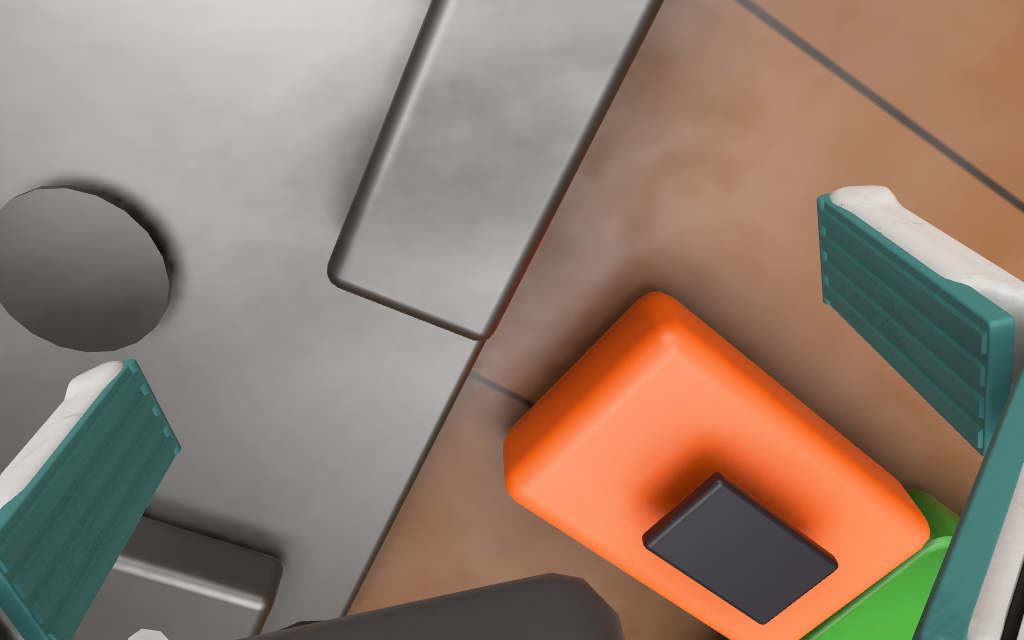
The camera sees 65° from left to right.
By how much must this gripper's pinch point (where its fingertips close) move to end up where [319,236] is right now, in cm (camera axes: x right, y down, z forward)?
(-5.1, -2.6, 6.6)

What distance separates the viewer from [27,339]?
0.251 m

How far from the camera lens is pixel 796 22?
224 mm

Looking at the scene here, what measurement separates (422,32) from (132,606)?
8.30 inches

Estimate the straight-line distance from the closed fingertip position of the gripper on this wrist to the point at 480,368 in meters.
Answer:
0.099

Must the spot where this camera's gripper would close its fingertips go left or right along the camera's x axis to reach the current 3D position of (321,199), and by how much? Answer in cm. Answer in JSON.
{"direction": "left", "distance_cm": 4.9}

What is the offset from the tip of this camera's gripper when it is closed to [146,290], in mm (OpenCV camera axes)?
(-101, -10, 65)

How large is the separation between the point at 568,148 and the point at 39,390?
0.187 metres

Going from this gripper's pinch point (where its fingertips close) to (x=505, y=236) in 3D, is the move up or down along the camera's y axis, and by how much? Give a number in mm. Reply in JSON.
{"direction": "up", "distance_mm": 23}

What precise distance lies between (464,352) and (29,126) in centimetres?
13.8

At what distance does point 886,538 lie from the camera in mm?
266

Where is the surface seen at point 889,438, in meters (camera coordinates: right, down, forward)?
(0.136, 0.043, 0.290)

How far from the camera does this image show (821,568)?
0.248 m

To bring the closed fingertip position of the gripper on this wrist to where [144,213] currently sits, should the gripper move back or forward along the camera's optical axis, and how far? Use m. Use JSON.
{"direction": "forward", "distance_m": 0.061}

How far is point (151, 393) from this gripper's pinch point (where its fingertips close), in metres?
0.072

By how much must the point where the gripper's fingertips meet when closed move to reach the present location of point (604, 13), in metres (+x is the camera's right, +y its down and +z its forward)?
(0.028, -0.073, 0.015)

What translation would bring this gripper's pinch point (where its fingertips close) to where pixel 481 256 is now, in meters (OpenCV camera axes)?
(-0.002, -0.018, 0.041)

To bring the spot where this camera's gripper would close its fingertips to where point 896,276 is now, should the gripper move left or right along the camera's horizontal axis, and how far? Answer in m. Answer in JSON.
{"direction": "right", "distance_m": 0.071}

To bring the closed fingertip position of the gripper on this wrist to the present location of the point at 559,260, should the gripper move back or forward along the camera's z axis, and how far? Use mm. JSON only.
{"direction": "forward", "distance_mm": 81}

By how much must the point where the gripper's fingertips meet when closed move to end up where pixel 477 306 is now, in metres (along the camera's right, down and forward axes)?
(-0.003, -0.005, 0.048)
